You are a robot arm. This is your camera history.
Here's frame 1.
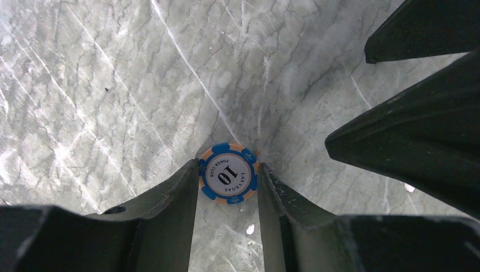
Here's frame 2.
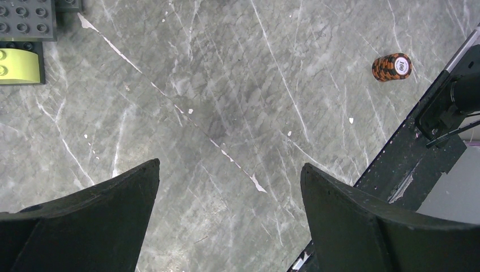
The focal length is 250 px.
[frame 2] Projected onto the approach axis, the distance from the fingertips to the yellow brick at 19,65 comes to 13.5 cm.
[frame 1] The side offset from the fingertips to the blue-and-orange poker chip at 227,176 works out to 0.1 cm left.
